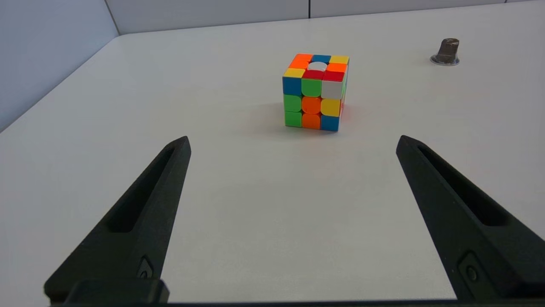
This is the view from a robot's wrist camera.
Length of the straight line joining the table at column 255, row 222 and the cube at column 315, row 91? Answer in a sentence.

I'd say 13.0 cm.

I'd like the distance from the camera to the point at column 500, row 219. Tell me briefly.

Somewhere near 7.7 cm.

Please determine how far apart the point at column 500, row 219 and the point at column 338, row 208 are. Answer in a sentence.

I get 13.6 cm.

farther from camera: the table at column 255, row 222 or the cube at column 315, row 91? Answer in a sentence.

The cube is the farther one.

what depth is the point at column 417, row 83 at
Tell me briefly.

34.4 cm, roughly.

